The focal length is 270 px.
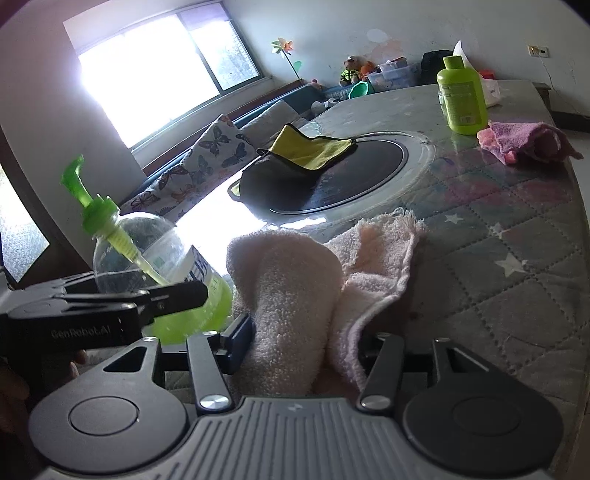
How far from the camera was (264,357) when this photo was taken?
0.358 feet

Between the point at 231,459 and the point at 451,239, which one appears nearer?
the point at 231,459

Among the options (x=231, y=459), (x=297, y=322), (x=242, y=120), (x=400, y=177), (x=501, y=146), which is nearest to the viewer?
(x=231, y=459)

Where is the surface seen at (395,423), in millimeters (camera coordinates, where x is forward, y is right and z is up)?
(48, 21, -36)

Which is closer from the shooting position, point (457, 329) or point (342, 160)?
point (457, 329)

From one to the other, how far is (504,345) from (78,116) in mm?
2298

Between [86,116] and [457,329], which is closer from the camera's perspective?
[457,329]

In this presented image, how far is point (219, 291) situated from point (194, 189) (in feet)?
5.728

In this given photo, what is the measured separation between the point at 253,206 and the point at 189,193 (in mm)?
1493

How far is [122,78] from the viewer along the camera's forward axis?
76.59 inches

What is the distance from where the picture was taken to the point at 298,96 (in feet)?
7.787

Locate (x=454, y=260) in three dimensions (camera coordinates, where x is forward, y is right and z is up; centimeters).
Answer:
(18.3, 12.0, -0.3)

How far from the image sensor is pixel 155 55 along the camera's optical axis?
2.080 m

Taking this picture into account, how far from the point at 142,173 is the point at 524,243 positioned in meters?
2.162

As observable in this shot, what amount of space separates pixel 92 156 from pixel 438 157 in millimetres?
2075

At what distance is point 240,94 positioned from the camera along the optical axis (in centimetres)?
270.9

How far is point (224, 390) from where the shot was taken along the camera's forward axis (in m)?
0.062

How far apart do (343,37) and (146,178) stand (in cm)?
217.4

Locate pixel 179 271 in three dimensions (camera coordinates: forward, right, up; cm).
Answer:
(16.4, -7.3, -1.0)

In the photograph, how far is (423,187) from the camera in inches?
10.69

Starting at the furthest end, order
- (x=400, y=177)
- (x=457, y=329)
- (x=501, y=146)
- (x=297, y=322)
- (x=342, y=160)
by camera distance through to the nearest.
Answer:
(x=342, y=160)
(x=400, y=177)
(x=501, y=146)
(x=457, y=329)
(x=297, y=322)

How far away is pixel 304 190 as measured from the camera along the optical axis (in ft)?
1.315

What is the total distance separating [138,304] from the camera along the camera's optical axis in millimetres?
129
